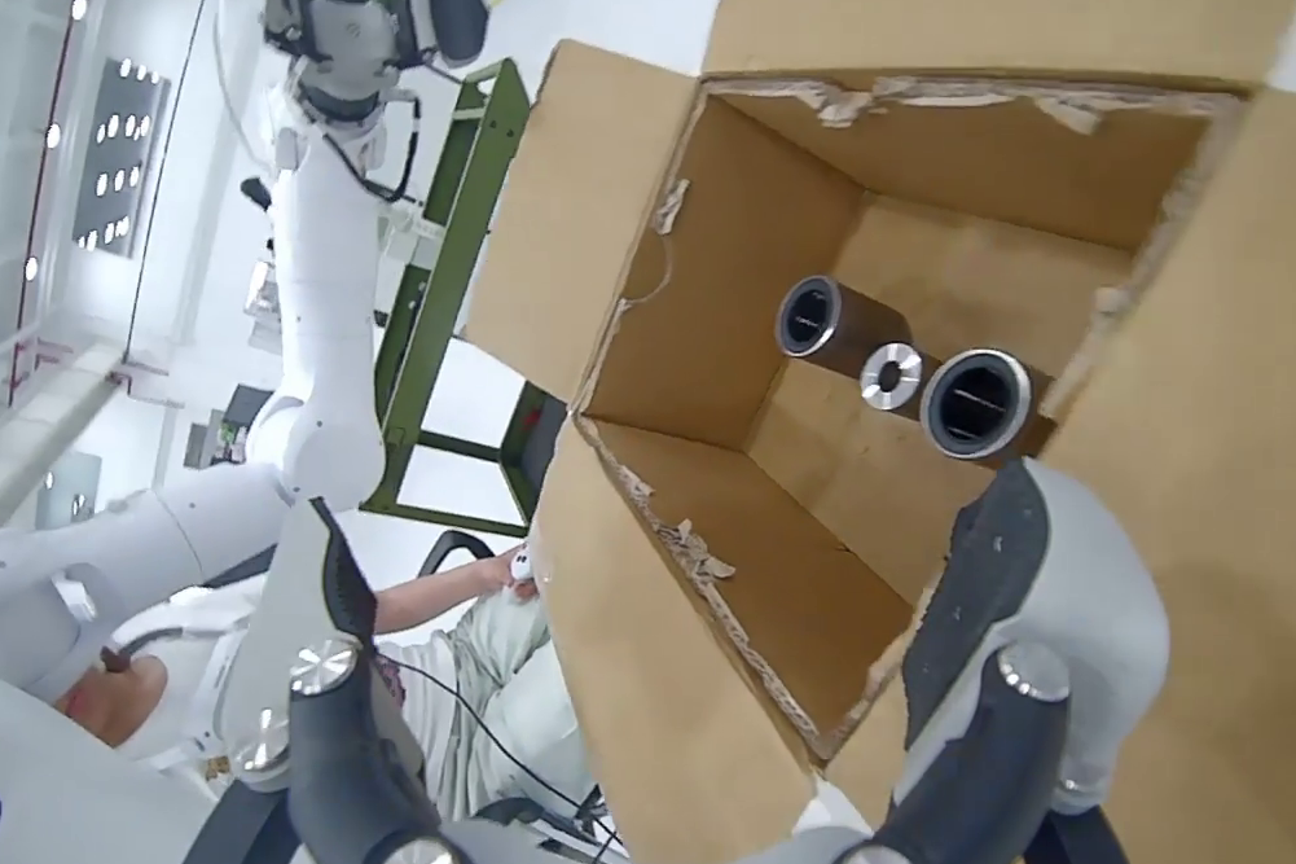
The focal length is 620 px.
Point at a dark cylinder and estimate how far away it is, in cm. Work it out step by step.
Location: (830, 325)
Edge pixels: (823, 367), (859, 292)
Span in the image = √((859 - 823)² + (367 - 292)²) = 83 px
Physical span ≈ 4.9 cm
Depth = focal length × physical span / span in the image = 620 × 4.9 / 83 = 36.6 cm
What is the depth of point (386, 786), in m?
0.066
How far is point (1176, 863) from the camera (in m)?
0.127
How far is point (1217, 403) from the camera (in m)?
0.133
